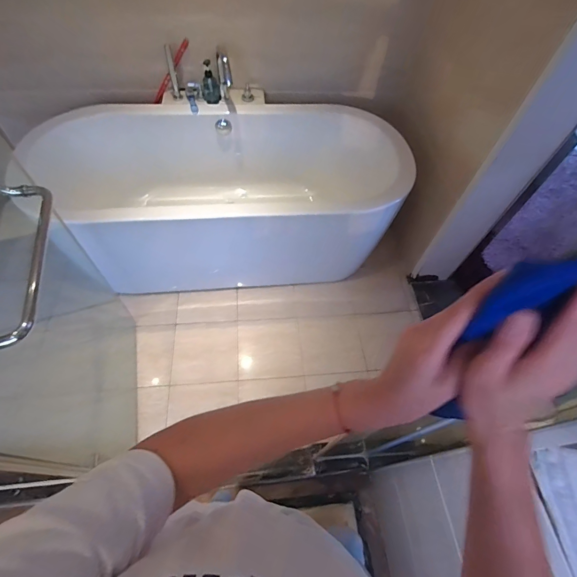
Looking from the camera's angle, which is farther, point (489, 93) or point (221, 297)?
point (221, 297)

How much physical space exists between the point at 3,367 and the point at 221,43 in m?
1.72

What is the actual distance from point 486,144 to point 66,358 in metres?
1.99

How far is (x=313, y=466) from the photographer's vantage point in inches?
49.04

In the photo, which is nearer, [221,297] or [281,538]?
[281,538]

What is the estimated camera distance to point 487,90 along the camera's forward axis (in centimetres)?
121.5

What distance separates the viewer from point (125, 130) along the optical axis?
4.695ft

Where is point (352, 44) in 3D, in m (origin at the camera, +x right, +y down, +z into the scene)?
(0.289, -1.100, 1.497)

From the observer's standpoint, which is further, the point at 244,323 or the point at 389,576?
the point at 244,323

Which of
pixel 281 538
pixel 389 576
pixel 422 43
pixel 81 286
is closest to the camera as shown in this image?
pixel 281 538

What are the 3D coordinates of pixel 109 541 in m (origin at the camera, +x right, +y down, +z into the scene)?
(-0.123, 0.173, 0.228)

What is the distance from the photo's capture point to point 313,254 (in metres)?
1.50

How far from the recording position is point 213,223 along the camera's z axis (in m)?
1.40

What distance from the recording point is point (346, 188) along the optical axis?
5.274 ft

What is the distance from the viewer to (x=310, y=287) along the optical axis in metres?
1.68

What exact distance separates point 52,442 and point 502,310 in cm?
160.5

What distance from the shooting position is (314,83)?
160.3 centimetres

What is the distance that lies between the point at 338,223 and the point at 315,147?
20.23 inches

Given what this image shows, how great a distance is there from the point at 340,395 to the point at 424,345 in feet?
0.33

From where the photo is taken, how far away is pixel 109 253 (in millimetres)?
1290

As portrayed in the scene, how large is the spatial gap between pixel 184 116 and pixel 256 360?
112.8cm

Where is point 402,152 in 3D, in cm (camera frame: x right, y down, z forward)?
(47.1, -56.1, 137.5)

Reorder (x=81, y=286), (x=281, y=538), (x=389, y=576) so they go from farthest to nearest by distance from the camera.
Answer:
(x=81, y=286), (x=389, y=576), (x=281, y=538)
